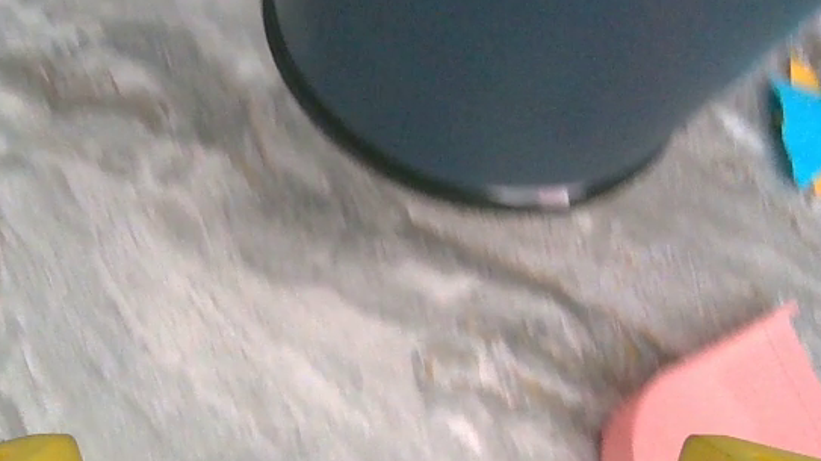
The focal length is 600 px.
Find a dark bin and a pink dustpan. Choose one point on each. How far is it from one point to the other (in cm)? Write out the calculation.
Dark bin: pixel (545, 18), depth ≈ 17.2 cm
Pink dustpan: pixel (726, 411), depth ≈ 25.9 cm
Gap across the image ≈ 17.5 cm
Depth gap = 25.9 - 17.2 = 8.7 cm
Straight-line distance = √(gap across the image² + depth gap²) = √(17.5² + 8.7²) = 19.5 cm
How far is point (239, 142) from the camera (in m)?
0.272
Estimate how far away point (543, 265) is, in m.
0.273
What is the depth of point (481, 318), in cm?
26.0
